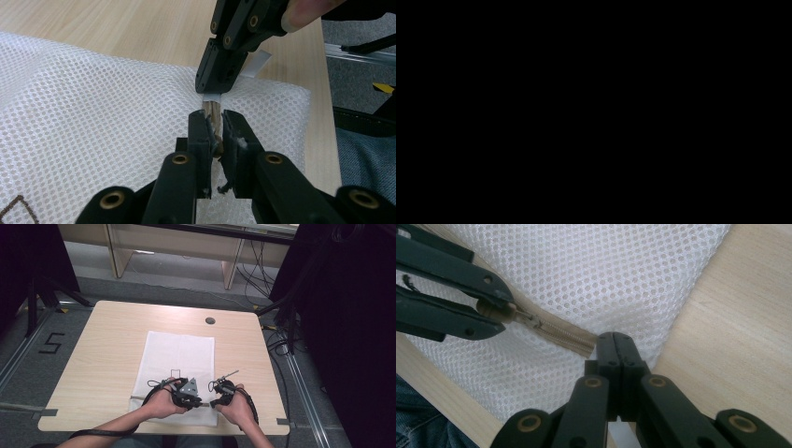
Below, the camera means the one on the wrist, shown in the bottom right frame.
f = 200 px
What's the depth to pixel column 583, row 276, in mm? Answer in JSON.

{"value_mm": 113}

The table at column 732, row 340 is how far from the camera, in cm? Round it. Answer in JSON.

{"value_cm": 10}

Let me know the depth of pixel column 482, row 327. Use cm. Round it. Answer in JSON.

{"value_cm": 8}

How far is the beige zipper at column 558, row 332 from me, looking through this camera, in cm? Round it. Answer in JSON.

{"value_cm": 11}

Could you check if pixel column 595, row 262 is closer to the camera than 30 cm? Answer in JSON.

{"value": true}

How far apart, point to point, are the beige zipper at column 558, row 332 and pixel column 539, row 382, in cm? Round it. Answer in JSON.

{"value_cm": 3}

